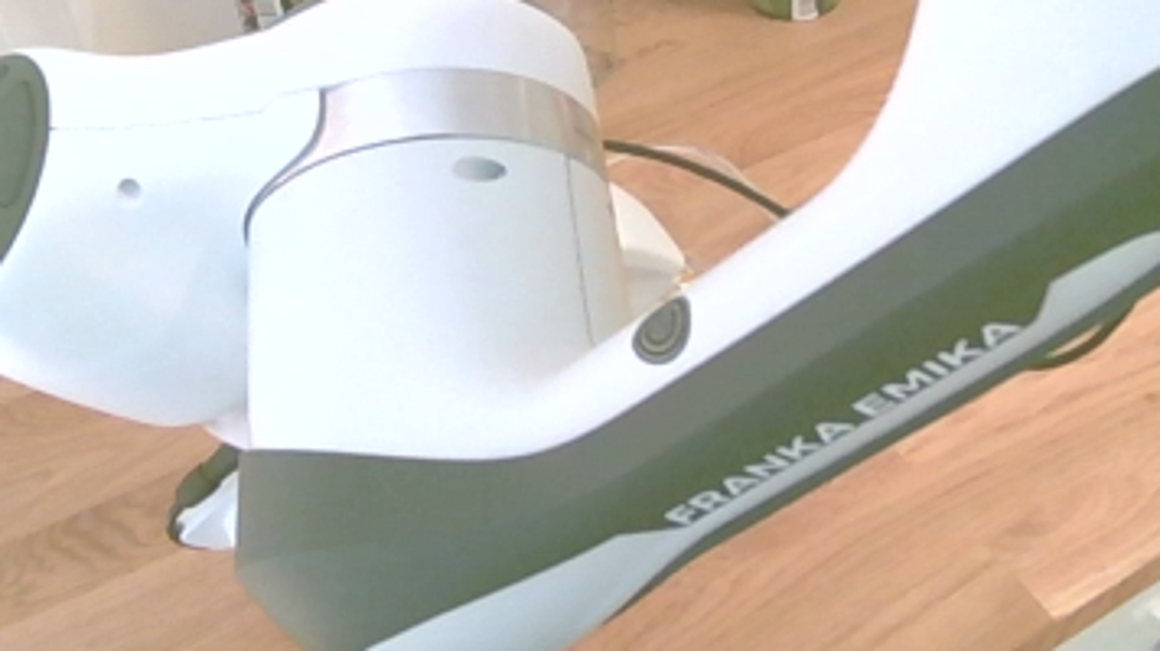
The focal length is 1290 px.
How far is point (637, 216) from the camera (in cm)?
48.8
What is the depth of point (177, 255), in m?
0.321
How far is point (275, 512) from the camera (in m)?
0.279
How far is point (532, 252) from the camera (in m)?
0.300
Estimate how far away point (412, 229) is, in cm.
29.4
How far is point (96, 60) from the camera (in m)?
0.322
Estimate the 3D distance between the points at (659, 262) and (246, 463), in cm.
16.4
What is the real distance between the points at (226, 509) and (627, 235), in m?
0.175
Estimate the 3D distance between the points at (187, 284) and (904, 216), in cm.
19.5
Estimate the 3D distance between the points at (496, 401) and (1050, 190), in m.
0.124
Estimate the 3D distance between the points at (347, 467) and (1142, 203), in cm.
16.7
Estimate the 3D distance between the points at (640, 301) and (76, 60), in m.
0.241
